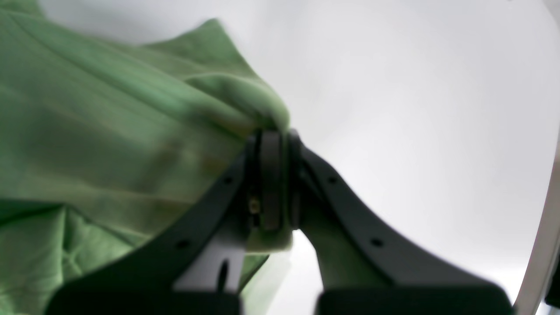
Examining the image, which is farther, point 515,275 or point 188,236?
point 515,275

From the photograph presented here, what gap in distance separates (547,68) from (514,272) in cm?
31.0

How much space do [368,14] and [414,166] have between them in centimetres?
17.9

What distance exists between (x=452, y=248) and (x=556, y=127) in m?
0.277

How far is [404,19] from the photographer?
0.277m

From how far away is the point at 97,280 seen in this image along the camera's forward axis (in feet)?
0.150

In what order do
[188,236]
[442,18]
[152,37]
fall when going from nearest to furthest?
[188,236] < [152,37] < [442,18]

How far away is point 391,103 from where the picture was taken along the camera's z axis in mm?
270

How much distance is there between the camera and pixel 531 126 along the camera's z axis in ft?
1.131

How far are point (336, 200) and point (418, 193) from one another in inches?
10.05

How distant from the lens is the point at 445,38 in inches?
11.62

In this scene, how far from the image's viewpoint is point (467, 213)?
305 mm

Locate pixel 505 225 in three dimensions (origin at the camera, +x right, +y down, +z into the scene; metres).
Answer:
(0.311, 0.094, 0.327)

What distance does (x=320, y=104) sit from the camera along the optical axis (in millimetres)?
246

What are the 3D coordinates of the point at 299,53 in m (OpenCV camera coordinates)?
(0.018, -0.104, 0.239)

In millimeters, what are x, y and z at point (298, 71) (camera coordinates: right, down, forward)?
(17, -86, 238)

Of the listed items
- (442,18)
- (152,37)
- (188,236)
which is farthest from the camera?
(442,18)

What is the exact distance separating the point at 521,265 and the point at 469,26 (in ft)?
1.116

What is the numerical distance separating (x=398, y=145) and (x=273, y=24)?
7.35 inches

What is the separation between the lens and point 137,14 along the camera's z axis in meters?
0.194

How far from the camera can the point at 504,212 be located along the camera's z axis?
0.327 metres

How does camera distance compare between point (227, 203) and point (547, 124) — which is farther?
point (547, 124)
